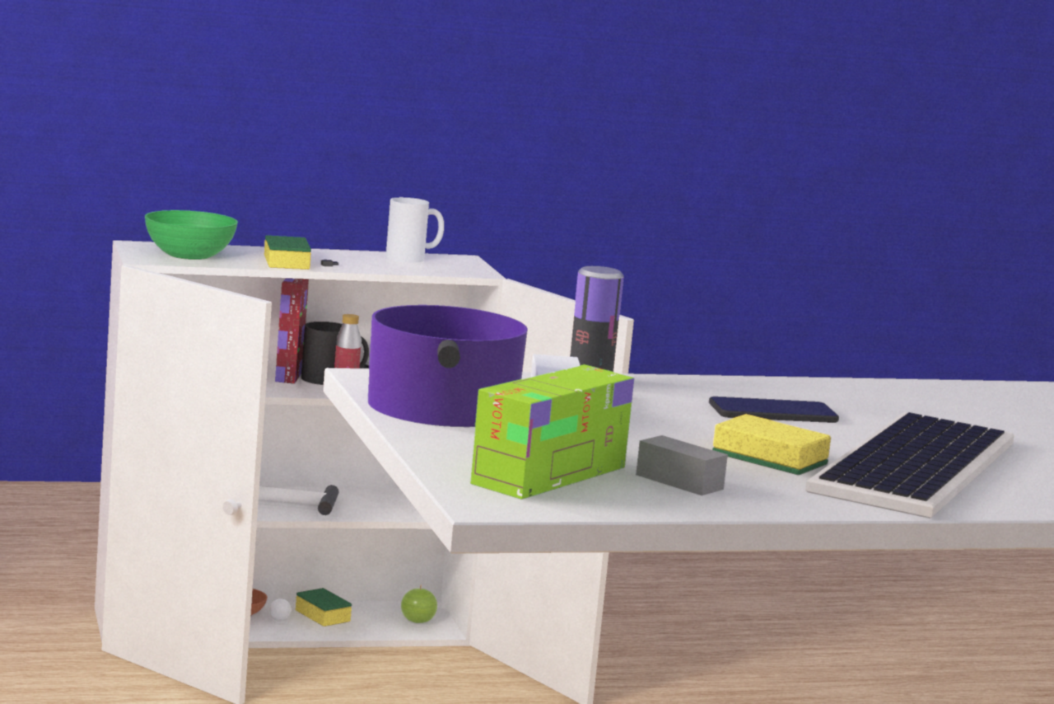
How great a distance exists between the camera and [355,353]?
12.940 ft

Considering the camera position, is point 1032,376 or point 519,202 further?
point 1032,376

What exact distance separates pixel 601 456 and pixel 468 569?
196.8cm

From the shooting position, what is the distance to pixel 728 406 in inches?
96.46

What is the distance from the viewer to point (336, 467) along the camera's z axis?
13.644 ft

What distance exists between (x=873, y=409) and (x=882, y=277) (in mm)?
2777

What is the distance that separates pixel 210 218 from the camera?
3932 millimetres

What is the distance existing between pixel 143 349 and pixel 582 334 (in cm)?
142.0

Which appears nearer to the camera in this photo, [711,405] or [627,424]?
[627,424]

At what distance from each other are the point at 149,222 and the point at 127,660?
782 mm

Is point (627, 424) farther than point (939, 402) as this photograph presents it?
No

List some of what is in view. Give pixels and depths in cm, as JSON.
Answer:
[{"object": "pot", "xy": [418, 372], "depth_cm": 227.3}, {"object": "can", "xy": [597, 316], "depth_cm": 249.7}]

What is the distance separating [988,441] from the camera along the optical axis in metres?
2.370

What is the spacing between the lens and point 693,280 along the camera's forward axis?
5137mm

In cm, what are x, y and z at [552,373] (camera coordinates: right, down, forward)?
(2.5, 2.2, 215.2)

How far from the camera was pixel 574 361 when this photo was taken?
96.95 inches

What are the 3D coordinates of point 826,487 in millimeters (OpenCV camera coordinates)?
(299, 135, 2156)

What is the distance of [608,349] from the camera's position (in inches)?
98.88
